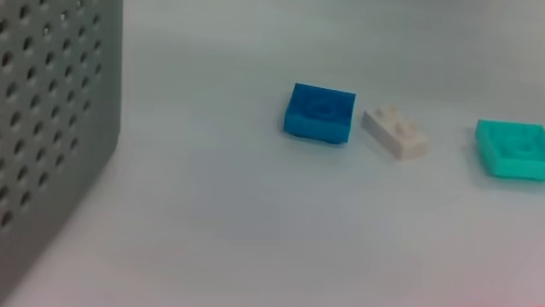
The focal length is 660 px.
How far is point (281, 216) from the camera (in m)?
0.269
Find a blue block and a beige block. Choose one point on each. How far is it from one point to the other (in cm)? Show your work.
Blue block: at (319, 113), depth ≈ 31.8 cm
Beige block: at (393, 131), depth ≈ 31.3 cm
Gap in the image plane ≈ 3.6 cm
Depth gap = 31.8 - 31.3 = 0.5 cm
Straight-line distance = √(gap in the image plane² + depth gap²) = √(3.6² + 0.5²) = 3.6 cm
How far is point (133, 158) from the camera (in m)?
0.293
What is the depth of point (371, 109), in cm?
32.8
